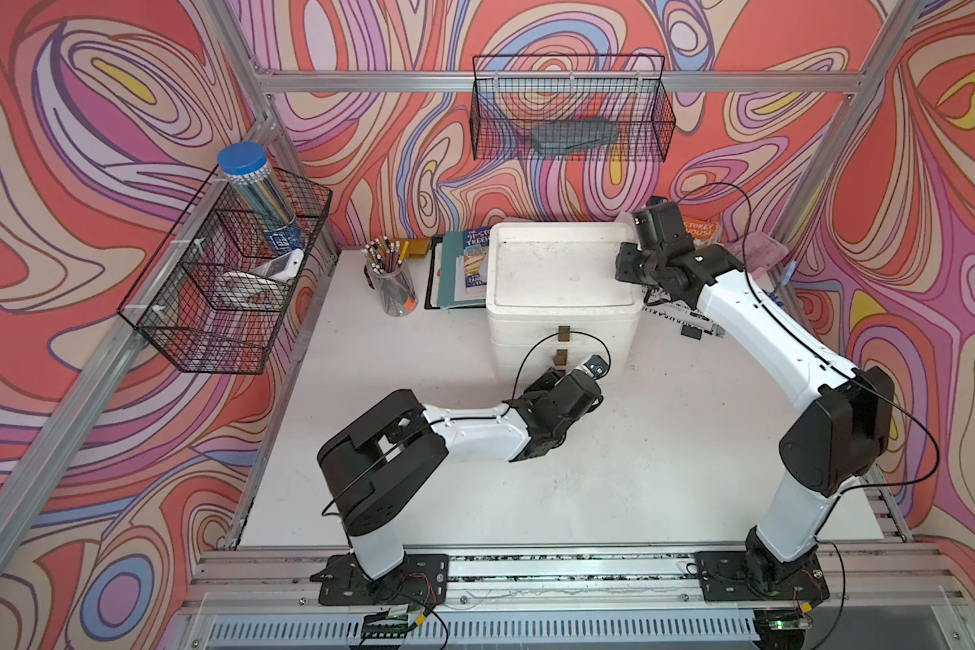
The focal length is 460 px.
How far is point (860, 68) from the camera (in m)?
0.903
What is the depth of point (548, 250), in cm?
89.1
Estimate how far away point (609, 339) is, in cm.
84.5
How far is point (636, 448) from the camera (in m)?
0.897
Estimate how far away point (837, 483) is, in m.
0.489
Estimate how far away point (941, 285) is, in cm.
75.6
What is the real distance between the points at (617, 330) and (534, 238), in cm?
23.9
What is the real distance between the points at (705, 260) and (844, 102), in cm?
65.5
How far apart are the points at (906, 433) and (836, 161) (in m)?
0.577
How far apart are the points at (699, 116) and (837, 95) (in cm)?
26.7
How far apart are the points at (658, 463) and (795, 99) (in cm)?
79.3
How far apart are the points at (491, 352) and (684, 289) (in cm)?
42.8
